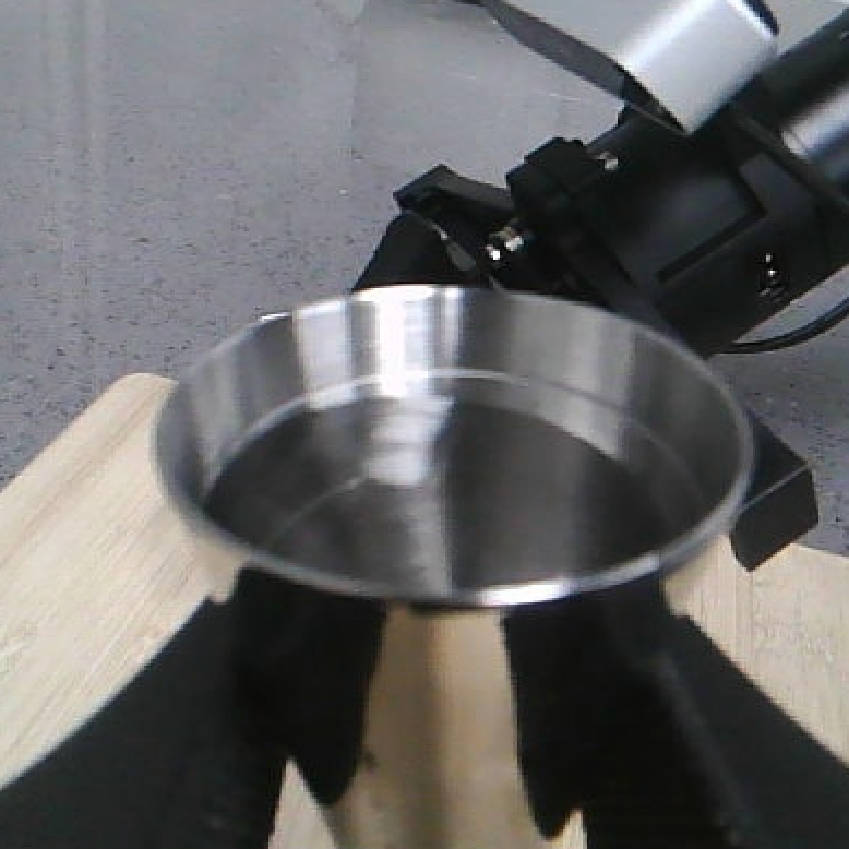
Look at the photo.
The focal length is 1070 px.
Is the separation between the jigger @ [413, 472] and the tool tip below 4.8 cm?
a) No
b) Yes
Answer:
b
